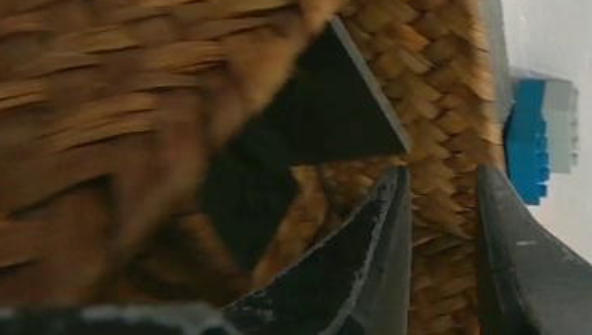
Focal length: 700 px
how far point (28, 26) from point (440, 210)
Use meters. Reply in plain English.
Point (440, 210) lies at a distance from point (28, 26) of about 0.152 metres.
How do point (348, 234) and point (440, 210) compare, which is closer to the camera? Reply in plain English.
Of point (348, 234) and point (440, 210), the lower depth value goes to point (348, 234).
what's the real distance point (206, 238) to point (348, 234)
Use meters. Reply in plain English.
The real-world distance between point (206, 238) and point (348, 234) is approximately 0.022 metres.
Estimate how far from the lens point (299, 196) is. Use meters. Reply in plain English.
Measured from the camera, point (299, 196) is 0.258 metres away.
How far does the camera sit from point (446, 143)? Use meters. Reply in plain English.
The camera is separated from point (446, 143) by 0.210 metres.
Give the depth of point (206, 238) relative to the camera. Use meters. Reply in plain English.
Measured from the camera, point (206, 238) is 0.101 metres away.
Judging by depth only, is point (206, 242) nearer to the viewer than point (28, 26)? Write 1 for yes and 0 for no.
1
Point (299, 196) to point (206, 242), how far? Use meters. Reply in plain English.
The 3D distance between point (299, 196) and point (206, 242) comes to 0.157 metres.
